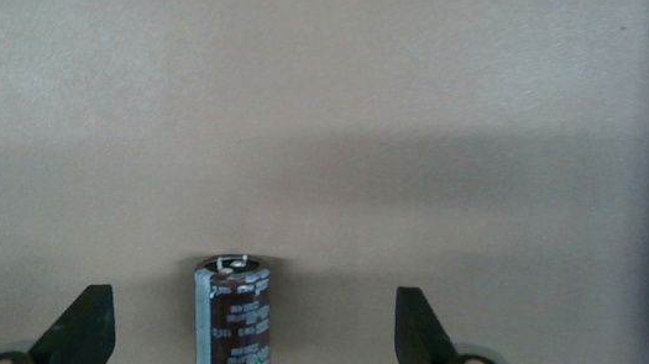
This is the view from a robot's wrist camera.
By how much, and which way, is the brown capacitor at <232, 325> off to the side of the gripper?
left 0.4in
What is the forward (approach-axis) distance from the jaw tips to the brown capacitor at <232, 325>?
0.5in
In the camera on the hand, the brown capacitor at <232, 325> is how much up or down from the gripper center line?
down 0.4in
